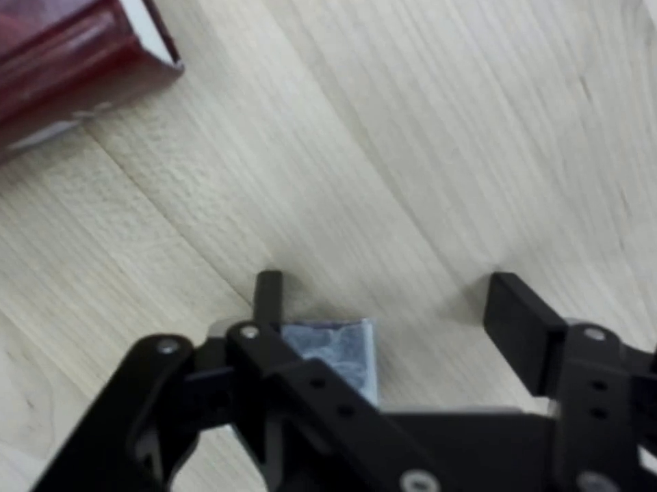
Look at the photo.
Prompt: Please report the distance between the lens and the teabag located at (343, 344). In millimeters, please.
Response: About 157 millimeters

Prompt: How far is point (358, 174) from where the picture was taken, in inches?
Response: About 6.1 inches

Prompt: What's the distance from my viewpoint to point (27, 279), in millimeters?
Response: About 157 millimeters

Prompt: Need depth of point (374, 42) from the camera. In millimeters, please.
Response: About 144 millimeters

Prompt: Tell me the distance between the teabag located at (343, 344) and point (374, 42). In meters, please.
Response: About 0.090 meters

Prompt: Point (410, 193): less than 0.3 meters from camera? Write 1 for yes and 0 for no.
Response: 1

